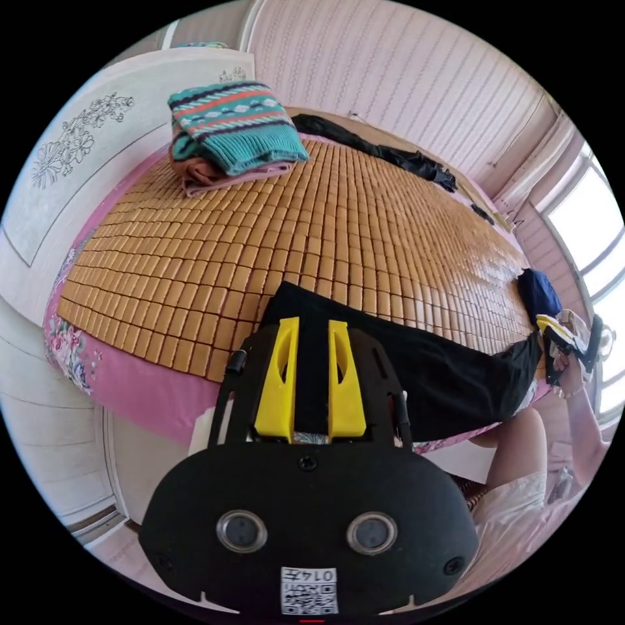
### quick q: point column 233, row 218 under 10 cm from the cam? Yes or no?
no

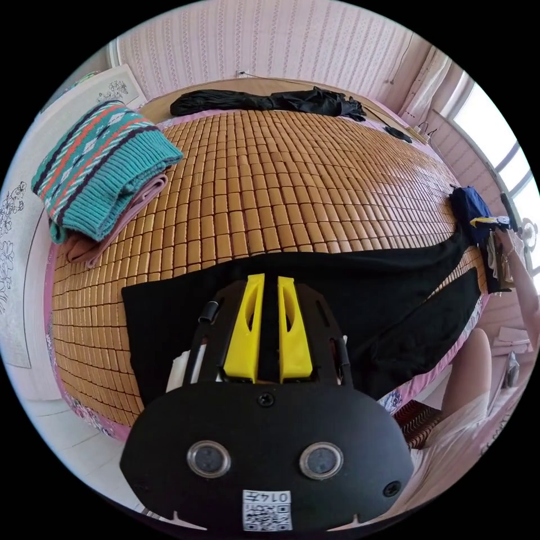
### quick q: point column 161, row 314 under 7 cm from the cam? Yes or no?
no

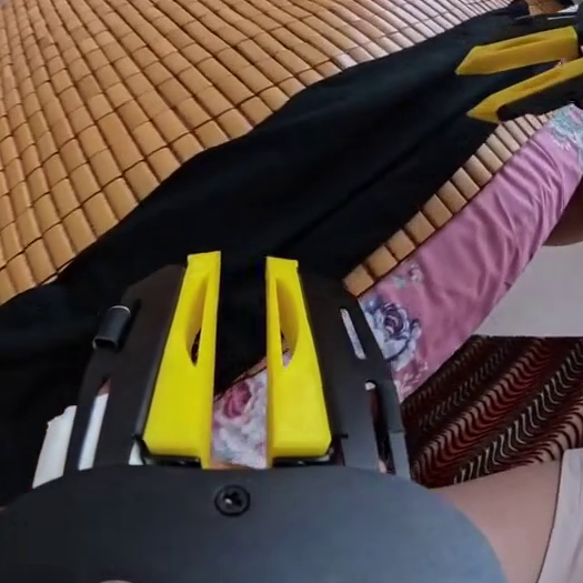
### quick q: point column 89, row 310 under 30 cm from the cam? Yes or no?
yes

